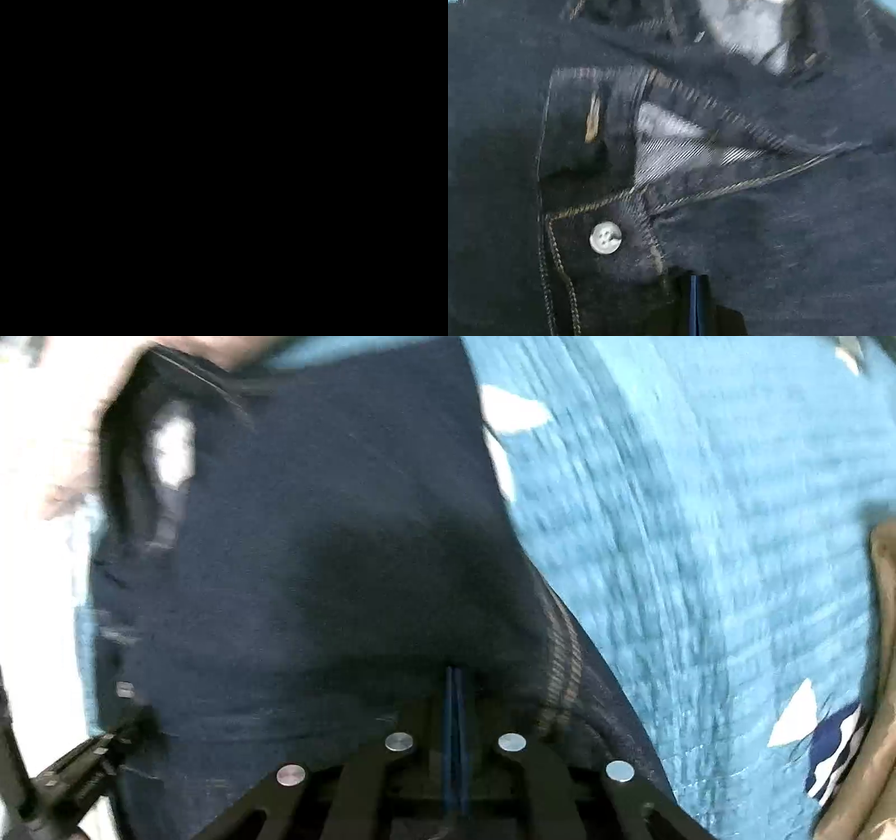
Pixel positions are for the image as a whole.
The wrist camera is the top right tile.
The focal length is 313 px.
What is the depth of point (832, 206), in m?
0.148
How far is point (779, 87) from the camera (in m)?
0.151
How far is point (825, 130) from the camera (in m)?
0.148
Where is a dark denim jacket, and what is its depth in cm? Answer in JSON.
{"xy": [793, 233], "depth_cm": 14.5}
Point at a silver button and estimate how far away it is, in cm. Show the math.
Position in the image: (606, 238)
Edge pixels: (605, 221), (605, 254)
Span in pixels = 254 - 221 = 33 px
Physical span ~ 1.5 cm
Depth = focal length * physical span / span in pixels = 313 * 1.5 / 33 = 14.2 cm
